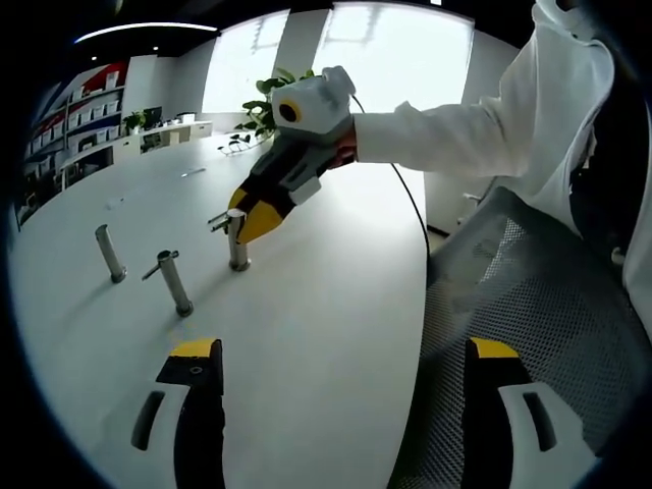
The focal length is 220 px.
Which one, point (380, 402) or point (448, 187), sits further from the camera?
point (448, 187)

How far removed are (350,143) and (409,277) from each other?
18.3cm

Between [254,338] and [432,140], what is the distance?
0.275 meters

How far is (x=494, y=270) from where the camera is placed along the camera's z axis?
20.7cm

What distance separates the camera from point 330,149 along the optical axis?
0.663 ft

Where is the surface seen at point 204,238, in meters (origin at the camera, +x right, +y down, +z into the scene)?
(-0.179, -0.013, 0.246)

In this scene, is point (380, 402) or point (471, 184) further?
point (471, 184)

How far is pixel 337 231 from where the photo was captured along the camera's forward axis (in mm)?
330

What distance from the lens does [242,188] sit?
208 millimetres

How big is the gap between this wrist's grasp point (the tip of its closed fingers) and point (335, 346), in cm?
6.1

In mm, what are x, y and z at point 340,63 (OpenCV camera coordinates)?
(19, -2193, 1850)

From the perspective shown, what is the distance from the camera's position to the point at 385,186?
0.610 metres

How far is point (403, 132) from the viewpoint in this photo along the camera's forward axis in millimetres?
214

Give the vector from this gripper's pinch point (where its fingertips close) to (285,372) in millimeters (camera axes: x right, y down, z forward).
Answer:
(-44, 35, 26)

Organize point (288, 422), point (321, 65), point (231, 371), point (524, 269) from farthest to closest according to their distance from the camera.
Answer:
point (321, 65) > point (524, 269) > point (231, 371) > point (288, 422)

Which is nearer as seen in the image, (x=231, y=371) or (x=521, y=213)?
(x=231, y=371)

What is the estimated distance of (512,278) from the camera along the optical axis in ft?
0.569

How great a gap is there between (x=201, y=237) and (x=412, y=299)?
0.281 meters

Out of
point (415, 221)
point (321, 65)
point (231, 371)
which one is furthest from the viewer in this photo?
point (321, 65)

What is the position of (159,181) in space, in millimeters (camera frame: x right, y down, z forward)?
(-442, -165, 373)

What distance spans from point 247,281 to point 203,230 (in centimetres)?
12.5

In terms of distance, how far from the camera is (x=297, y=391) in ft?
0.428

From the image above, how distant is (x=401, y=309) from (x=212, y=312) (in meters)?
0.193

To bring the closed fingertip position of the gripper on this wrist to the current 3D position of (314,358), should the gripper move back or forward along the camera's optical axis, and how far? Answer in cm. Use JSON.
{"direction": "forward", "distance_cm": 4.2}

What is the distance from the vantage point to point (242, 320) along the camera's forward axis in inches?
6.69

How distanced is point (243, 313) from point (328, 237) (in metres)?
0.170

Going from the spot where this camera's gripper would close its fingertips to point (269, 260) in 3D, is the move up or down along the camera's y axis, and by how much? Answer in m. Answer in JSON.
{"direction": "up", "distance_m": 0.045}
